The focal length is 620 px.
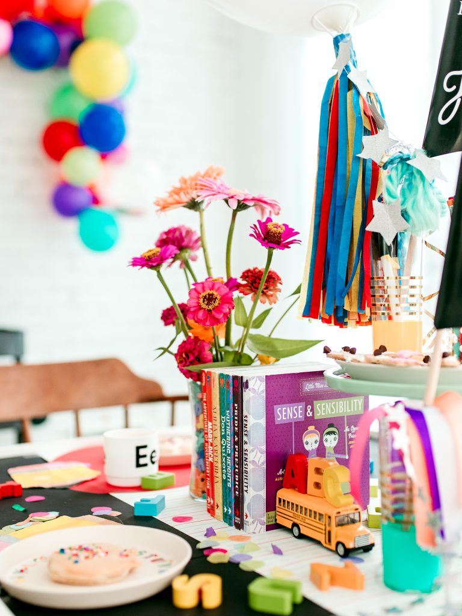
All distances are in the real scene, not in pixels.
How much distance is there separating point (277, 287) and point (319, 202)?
5.7 inches

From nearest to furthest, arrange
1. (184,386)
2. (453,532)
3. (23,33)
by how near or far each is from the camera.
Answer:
1. (453,532)
2. (23,33)
3. (184,386)

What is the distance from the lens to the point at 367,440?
83cm

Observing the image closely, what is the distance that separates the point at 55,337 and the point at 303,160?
1.31m

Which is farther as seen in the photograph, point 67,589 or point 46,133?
point 46,133

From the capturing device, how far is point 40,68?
101 inches

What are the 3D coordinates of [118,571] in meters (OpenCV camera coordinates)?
(-0.11, 0.26, 0.60)

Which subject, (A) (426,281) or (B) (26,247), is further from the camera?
(B) (26,247)

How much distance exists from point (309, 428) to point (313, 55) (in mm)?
1999

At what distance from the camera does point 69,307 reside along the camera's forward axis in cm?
274

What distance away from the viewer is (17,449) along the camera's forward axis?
135 cm

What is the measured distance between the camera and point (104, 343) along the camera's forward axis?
9.26 feet

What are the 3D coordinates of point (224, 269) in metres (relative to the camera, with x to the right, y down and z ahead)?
(-0.03, -0.19, 3.06)

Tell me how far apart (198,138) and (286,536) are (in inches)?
100

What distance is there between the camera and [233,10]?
2.99 feet

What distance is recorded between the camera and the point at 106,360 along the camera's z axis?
174cm

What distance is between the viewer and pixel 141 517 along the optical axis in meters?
0.86

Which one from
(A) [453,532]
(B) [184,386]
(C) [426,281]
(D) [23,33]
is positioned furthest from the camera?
(B) [184,386]

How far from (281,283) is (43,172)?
1.98 meters

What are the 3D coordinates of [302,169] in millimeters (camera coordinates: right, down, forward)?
(292, -566, 2525)

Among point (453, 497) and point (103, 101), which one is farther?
point (103, 101)

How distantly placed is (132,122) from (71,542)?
8.06ft

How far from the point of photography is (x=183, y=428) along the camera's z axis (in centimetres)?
155
